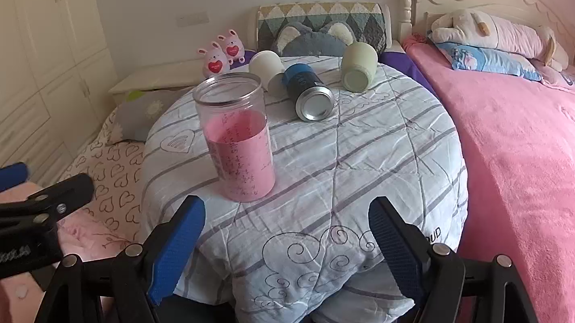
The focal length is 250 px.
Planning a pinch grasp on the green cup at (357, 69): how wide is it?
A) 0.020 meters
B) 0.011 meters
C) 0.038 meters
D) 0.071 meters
D
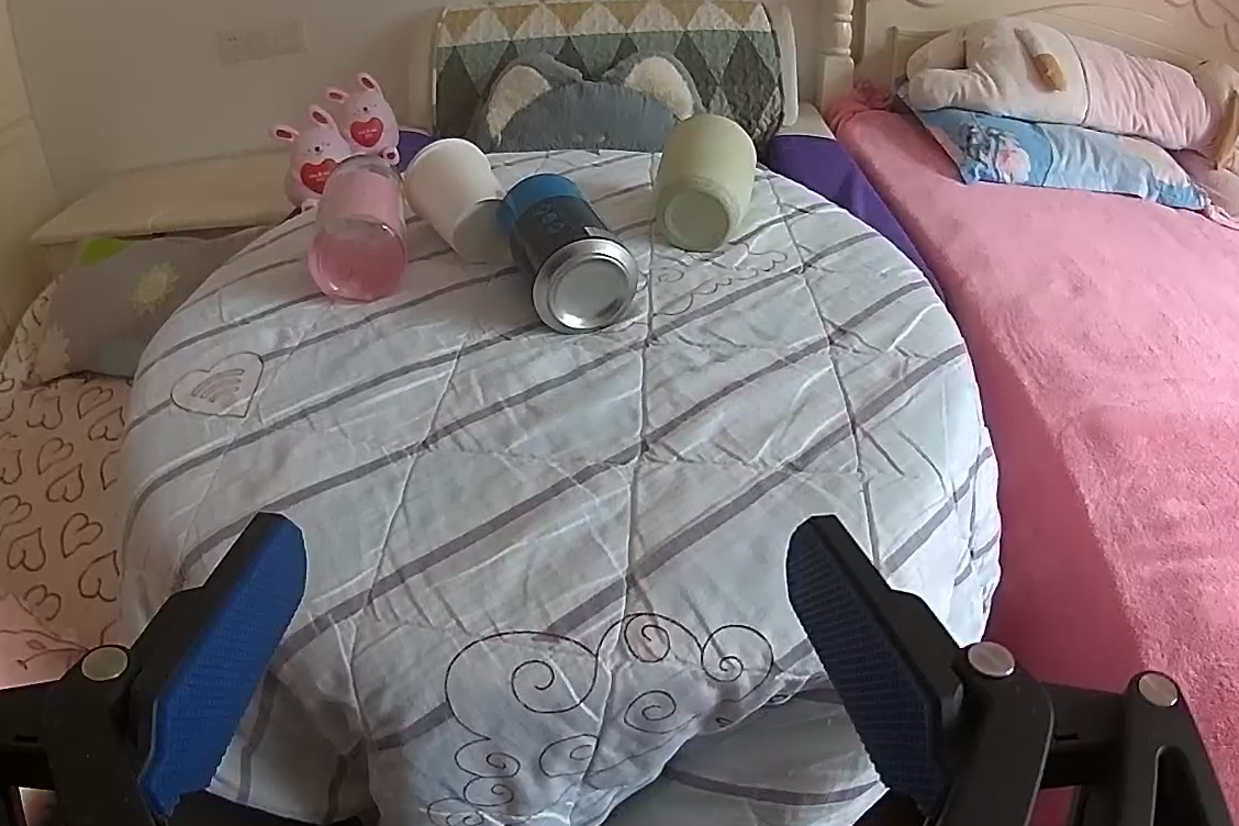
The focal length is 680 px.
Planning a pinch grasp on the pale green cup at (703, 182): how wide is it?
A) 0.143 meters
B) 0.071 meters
B
